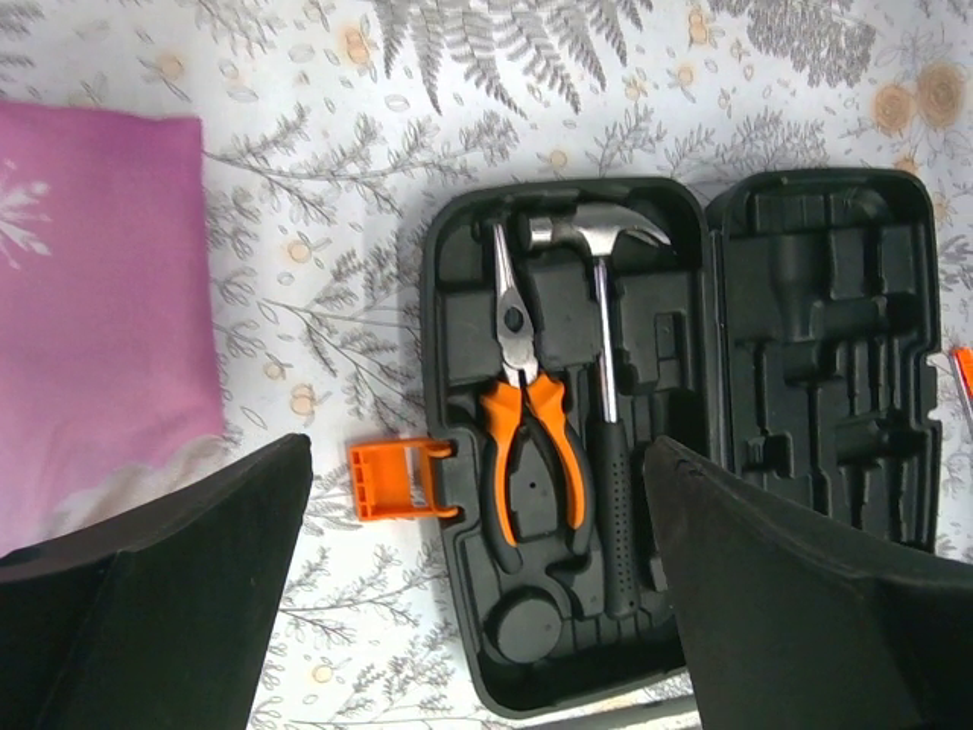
If this photo were printed on thin paper, held up to a light and viewed from the back, on which side would the case at 776,335 be: right or left?
=> left
Suppose the photo fades out column by column, beginning on the left. Is the case at 776,335 gone before the middle of the picture?
=> no
